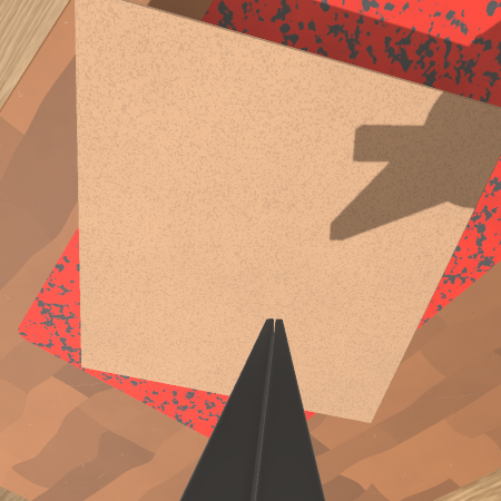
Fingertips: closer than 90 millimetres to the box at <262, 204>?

Yes.

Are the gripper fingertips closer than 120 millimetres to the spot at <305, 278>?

Yes.

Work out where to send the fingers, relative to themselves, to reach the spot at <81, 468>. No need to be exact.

Left by 221 millimetres, down by 276 millimetres, forward by 117 millimetres.

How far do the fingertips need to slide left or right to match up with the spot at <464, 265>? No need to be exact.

Right by 134 millimetres.

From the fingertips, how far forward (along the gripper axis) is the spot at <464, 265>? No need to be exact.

114 millimetres.

